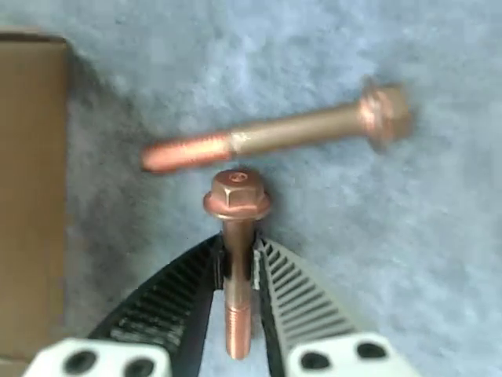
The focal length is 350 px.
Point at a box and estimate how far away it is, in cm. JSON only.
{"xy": [34, 58], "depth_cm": 9.0}
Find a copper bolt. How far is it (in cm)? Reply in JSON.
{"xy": [238, 199], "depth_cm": 10.5}
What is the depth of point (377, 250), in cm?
12.7
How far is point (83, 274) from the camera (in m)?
0.136
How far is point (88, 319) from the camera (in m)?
0.144
